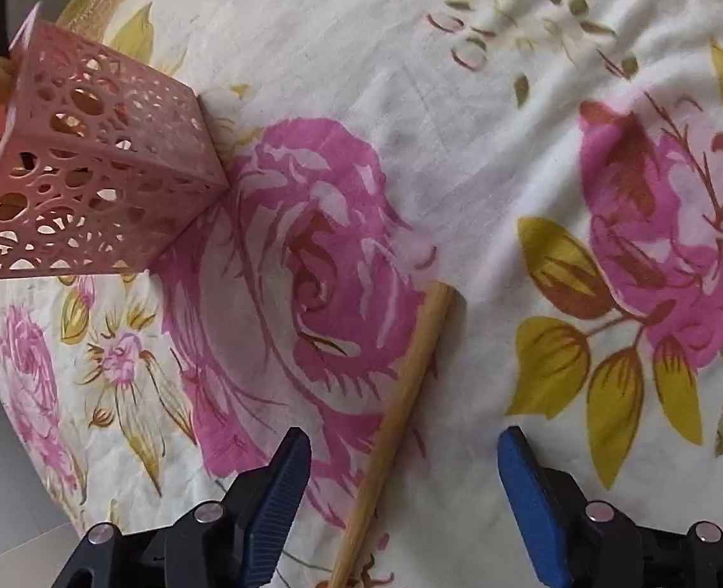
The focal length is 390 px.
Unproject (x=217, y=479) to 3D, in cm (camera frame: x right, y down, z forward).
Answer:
(-6.8, 8.2, 15.8)

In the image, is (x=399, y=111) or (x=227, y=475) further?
(x=227, y=475)

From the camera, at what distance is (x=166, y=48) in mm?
174

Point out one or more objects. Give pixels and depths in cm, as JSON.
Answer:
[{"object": "floral cloth", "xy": [476, 141], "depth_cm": 11.6}, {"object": "loose chopstick", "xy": [381, 455], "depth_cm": 12.8}]

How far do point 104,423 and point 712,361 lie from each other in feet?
0.968

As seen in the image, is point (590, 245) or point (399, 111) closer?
point (590, 245)

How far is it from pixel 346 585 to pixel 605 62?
0.745ft

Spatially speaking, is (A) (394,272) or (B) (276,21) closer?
(A) (394,272)

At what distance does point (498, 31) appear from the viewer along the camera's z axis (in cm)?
11.2

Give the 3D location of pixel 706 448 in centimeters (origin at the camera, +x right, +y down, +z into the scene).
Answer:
(11.4, 4.8, 8.4)

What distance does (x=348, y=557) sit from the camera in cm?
13.4

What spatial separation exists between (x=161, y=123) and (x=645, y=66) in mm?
175

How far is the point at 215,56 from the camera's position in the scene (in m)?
0.159

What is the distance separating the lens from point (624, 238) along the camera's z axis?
9.9 cm

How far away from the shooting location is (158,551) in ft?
0.207

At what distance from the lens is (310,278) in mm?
138

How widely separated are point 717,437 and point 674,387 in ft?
0.092

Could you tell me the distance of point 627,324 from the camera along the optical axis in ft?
0.323
